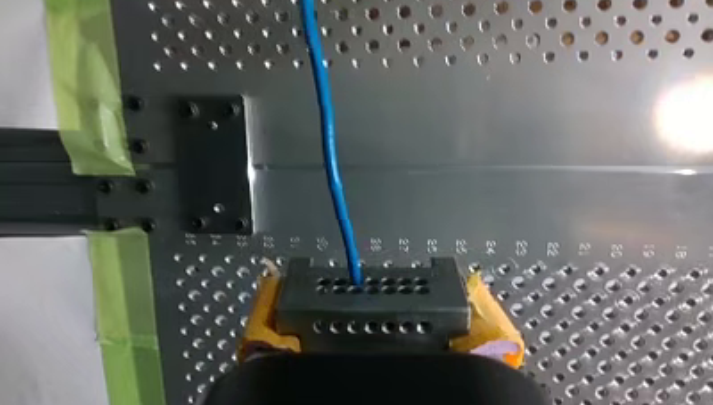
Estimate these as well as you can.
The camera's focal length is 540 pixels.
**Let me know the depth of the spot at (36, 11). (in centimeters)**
That's 38.6 cm.

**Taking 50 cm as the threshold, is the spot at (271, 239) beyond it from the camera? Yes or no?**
no

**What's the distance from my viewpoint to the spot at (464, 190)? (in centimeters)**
Its depth is about 36.2 cm.

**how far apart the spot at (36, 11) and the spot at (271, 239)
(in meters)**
It comes to 0.230 m.

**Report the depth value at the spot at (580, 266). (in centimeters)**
Roughly 35.9 cm.

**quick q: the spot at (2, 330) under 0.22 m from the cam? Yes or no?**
no

